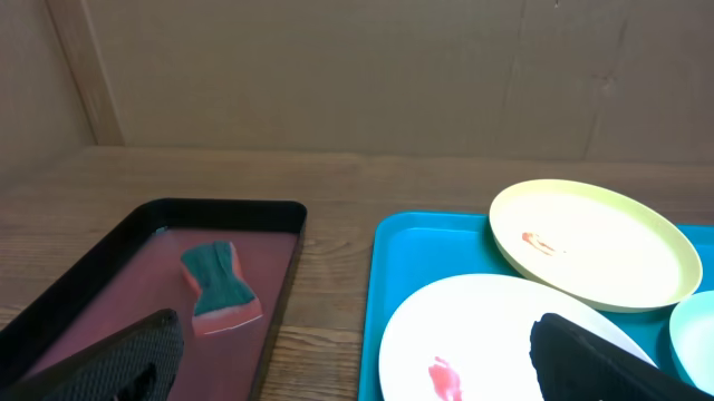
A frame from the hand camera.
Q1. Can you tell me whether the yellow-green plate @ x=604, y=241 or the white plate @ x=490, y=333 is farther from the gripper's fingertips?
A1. The yellow-green plate.

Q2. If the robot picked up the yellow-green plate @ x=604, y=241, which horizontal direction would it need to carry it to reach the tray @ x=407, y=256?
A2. Left.

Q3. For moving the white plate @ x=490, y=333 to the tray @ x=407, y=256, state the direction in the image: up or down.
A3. Up.

